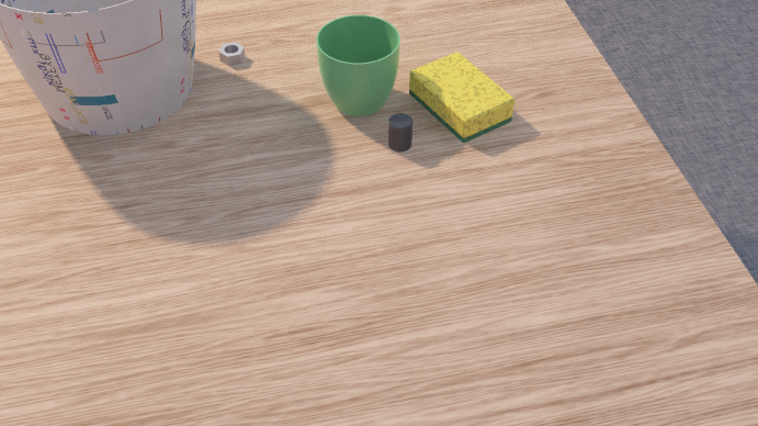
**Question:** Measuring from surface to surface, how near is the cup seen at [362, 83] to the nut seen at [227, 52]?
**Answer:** 0.114 m.

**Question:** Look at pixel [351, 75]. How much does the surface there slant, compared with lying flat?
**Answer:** 88 deg.

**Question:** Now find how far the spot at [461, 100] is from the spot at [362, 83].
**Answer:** 0.106 m.

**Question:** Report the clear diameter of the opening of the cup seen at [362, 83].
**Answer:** 0.084 m.

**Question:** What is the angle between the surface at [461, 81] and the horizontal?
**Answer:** 0 deg.

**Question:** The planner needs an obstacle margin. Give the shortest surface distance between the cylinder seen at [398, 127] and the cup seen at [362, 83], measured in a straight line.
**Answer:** 0.034 m.

